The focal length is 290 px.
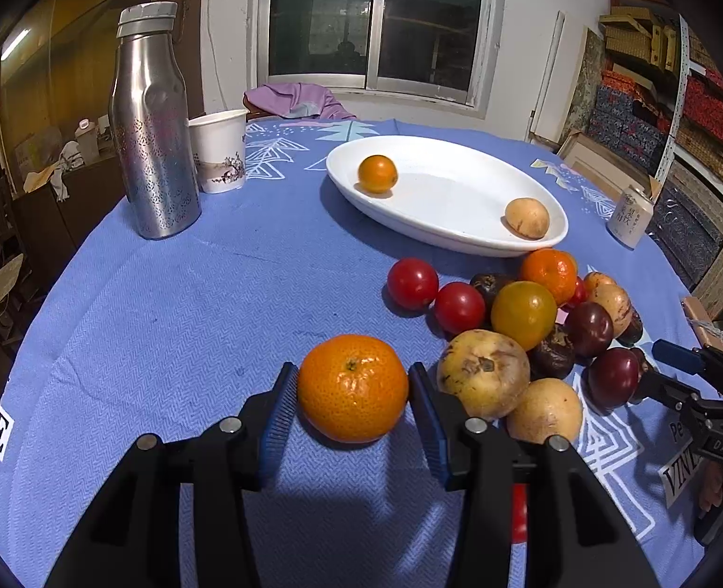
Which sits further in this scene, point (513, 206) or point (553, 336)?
point (513, 206)

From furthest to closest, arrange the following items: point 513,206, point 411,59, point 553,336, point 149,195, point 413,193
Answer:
1. point 411,59
2. point 413,193
3. point 513,206
4. point 149,195
5. point 553,336

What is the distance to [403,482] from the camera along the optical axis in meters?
0.11

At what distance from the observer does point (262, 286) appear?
18.1 centimetres

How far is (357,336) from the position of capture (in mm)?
118

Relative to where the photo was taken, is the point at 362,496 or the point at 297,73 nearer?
the point at 362,496

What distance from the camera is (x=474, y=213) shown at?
26.4 centimetres

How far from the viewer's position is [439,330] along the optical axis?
170mm

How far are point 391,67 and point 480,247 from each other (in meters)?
1.42

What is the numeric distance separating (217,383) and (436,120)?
4.828 ft

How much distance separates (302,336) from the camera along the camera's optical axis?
0.16 m

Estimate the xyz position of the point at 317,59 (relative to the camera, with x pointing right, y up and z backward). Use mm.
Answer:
(-205, 1155, -1066)

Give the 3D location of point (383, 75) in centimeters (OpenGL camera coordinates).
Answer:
(11.8, 107.6, -113.1)

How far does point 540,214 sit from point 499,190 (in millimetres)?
107

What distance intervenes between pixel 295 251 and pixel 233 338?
3.35 inches

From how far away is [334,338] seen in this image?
11.8 cm

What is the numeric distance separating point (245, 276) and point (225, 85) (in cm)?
135.1

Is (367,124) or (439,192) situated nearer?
(439,192)

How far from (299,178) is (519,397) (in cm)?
29.5

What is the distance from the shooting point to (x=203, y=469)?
54 millimetres

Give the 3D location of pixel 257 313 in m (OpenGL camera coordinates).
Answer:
(-0.062, -0.012, -0.166)

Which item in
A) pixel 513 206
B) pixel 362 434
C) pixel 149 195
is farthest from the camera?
pixel 513 206

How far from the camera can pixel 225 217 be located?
0.786 feet
